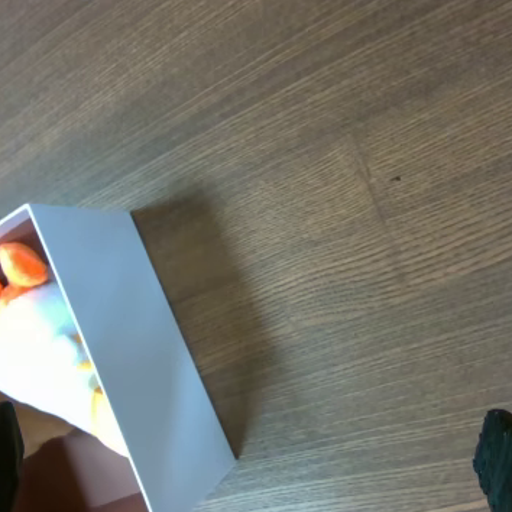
Determine whether the plush toy at (x=38, y=365) is within 100 millimeters of the end-effector fingertips. Reply YES or NO.
=> NO.
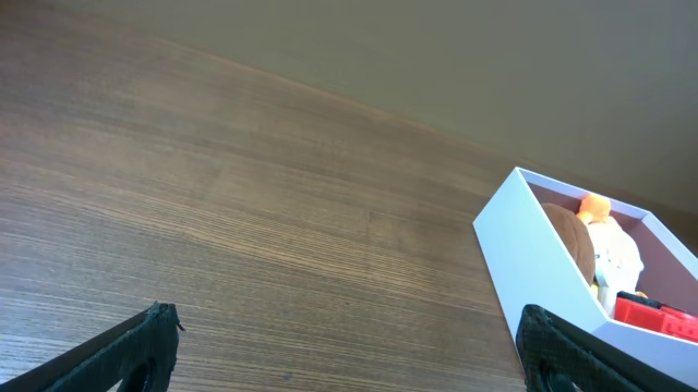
Determine whether the plush toy at (x=570, y=229) is within 200 millimeters of the end-effector fingertips. Reply YES or NO.
=> NO.
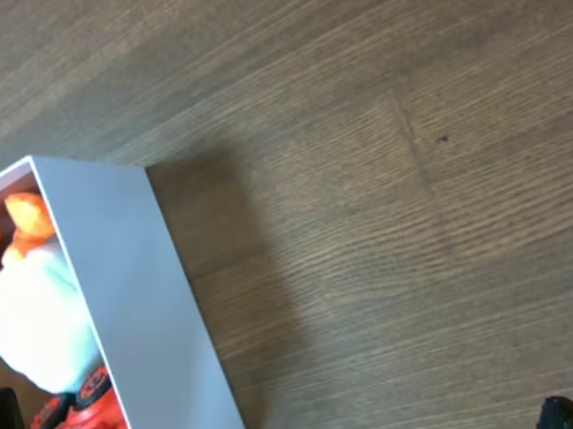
Determine whether the plush toy at (x=36, y=313) is within 300 millimeters of the end-effector fingertips. Reply YES or NO.
=> YES.
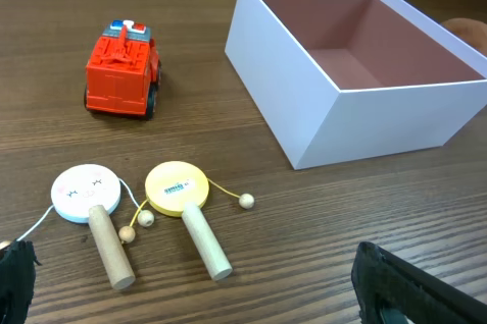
Determine whether the toy car at (x=124, y=67) is within 84 millimeters of the end-effector fingertips. Reply YES or NO.
=> NO.
